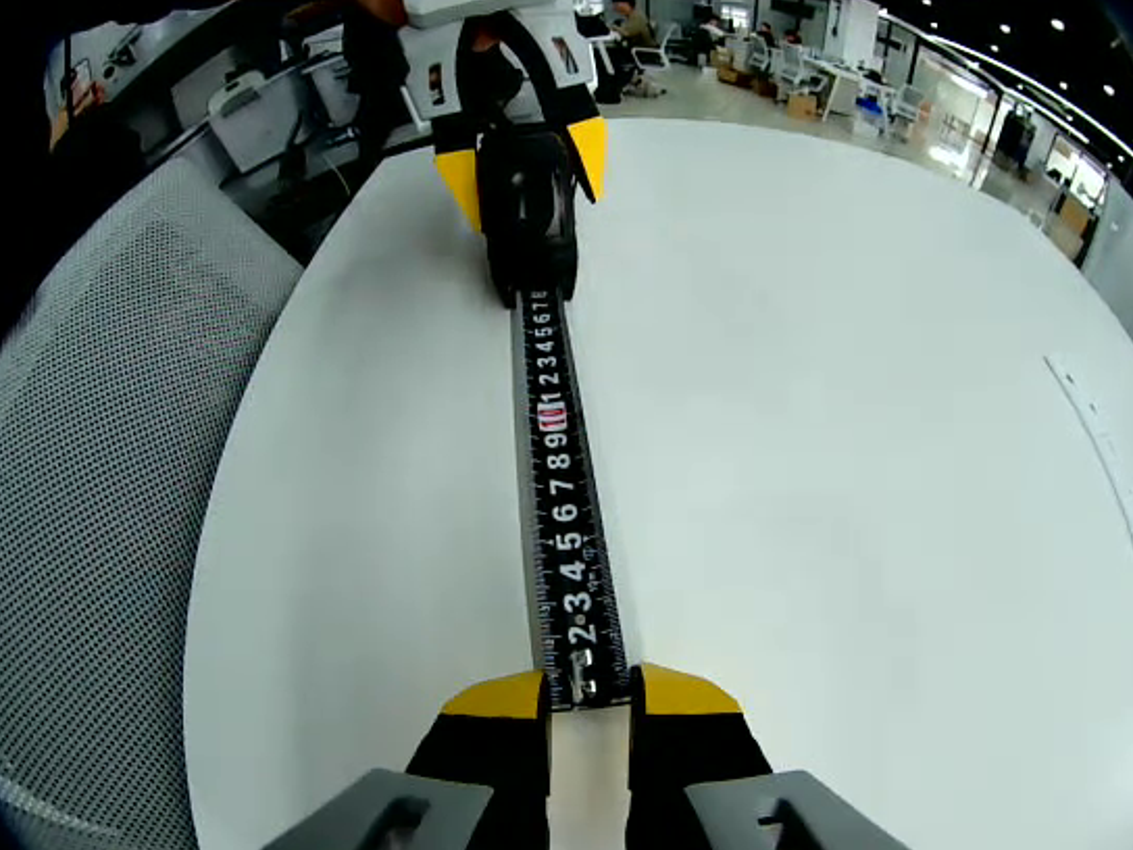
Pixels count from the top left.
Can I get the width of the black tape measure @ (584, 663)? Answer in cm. 2.4
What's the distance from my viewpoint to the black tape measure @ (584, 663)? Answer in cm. 11.4
